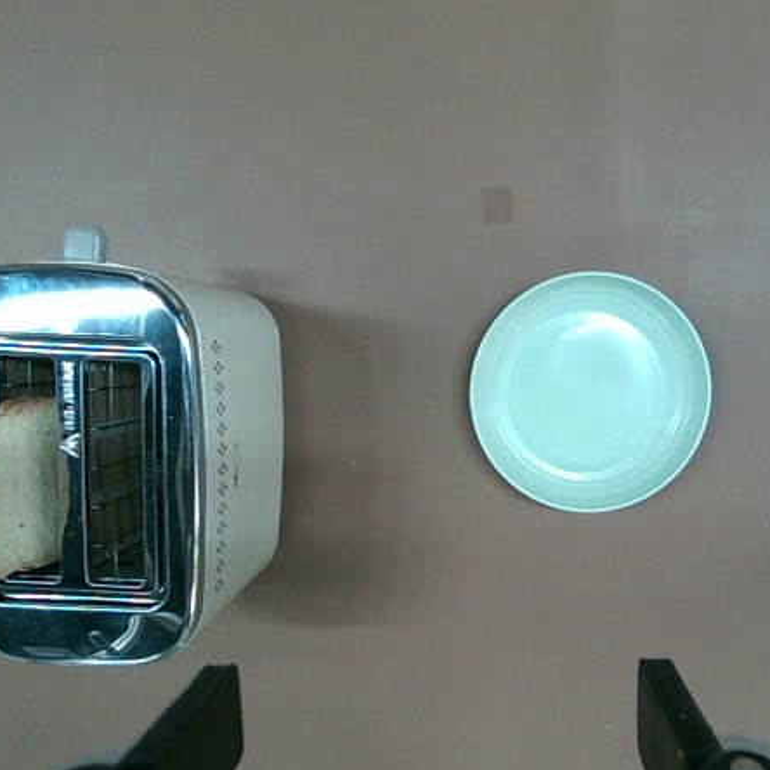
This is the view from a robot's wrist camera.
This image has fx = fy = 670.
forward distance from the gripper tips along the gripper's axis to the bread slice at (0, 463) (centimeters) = 22
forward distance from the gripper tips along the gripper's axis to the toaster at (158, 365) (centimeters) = 24
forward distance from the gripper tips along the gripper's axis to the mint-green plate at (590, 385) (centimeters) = 41
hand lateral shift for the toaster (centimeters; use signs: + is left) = 18
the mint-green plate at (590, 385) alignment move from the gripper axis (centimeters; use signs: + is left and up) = -10, 6
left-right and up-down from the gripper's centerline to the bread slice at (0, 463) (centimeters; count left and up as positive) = 27, 2
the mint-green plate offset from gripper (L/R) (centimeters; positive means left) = -10
